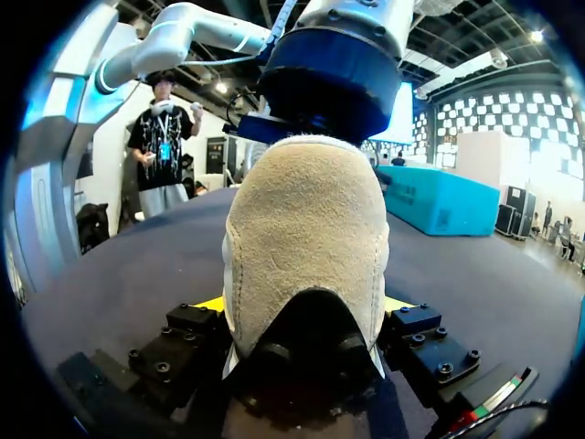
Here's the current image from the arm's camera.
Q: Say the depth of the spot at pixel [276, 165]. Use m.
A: 0.069 m
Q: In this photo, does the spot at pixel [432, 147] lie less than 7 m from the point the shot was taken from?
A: yes
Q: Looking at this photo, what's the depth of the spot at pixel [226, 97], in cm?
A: 461.7 cm
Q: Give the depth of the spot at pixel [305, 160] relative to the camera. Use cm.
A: 6.8 cm
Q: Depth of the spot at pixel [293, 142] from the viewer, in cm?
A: 7.1 cm
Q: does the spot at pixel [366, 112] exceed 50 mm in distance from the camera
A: yes
